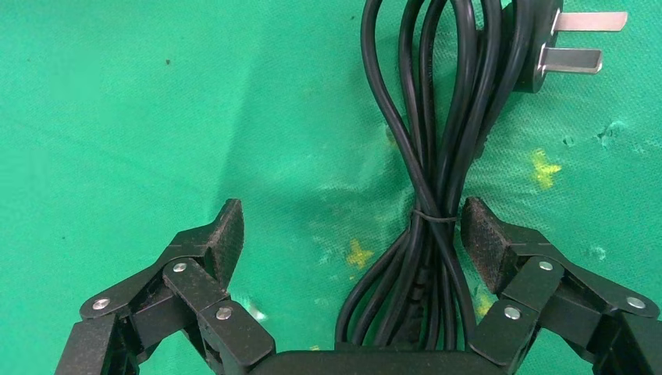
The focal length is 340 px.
Query: Which is further into the scene, the plug located at (546, 47) or point (453, 48)?
Result: Point (453, 48) is the more distant one.
Query: quick check: point (168, 205) or point (230, 212) closer to cam?
Result: Pretty sure it's point (230, 212).
Query: Tell me: point (368, 223) or point (453, 190), which is nearer the camera?
Result: Point (453, 190) is closest.
Query: How far does the camera sit from point (481, 349)? Measure in centimetres.
Result: Its depth is about 7 cm.
